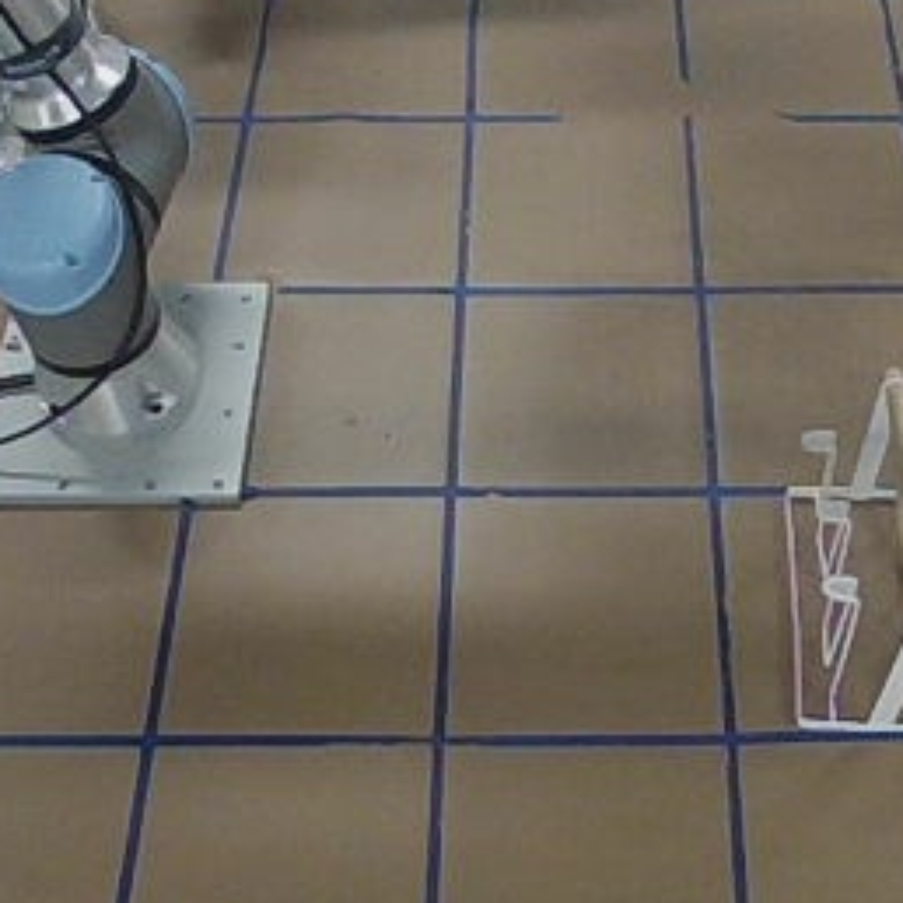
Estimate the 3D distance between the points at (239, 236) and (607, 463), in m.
0.472
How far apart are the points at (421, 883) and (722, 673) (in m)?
0.302
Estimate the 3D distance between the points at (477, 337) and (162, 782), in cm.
51.4
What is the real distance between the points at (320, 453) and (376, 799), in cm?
34.6
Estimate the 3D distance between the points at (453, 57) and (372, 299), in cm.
35.3
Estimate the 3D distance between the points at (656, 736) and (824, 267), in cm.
53.8
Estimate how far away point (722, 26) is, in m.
1.491
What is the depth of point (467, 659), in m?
1.096
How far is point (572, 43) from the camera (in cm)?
147.9
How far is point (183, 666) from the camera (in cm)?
109.4
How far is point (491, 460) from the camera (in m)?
1.193
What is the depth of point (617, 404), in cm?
122.8
